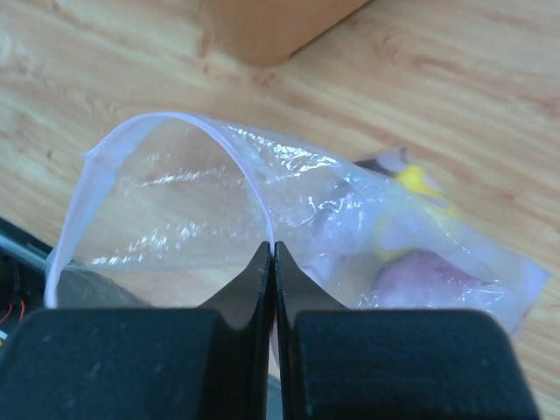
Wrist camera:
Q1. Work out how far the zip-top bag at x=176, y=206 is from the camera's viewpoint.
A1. 36.3 cm

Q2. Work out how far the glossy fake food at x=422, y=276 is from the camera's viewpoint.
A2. 30.5 cm

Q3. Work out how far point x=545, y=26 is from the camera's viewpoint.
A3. 35.4 cm

